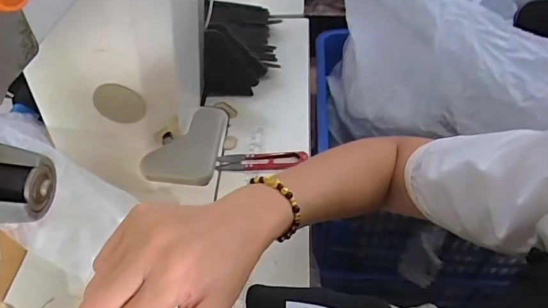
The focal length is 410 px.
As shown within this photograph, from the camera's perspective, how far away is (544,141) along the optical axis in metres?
0.284

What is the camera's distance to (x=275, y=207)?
284 mm

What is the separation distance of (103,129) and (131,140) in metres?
0.028

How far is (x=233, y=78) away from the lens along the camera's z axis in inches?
22.19

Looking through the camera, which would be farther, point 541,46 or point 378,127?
point 378,127

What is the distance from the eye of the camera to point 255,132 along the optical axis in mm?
536

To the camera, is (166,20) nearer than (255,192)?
No

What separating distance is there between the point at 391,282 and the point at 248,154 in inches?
20.39

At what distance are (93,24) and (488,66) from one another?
1.331 feet

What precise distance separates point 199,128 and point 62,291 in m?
0.207

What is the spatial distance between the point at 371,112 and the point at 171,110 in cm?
31.8

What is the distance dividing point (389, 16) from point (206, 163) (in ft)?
1.135

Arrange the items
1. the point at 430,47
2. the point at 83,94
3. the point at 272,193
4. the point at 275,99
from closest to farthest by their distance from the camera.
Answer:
the point at 272,193 → the point at 83,94 → the point at 430,47 → the point at 275,99

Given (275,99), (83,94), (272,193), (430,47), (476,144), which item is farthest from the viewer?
(275,99)

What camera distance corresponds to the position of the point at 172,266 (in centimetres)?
20.5

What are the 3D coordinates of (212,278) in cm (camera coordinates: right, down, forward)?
(-3.4, 6.8, 22.0)

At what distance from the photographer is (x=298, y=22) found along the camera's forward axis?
68.2cm

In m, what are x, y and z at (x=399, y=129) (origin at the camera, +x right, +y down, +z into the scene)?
(0.172, -0.034, 0.567)

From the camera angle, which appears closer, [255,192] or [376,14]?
[255,192]

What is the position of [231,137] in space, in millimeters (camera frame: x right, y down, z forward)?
(-56, -22, 535)

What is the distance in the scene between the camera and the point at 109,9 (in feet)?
0.986

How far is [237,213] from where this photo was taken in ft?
0.886

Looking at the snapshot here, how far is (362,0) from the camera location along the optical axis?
24.43 inches
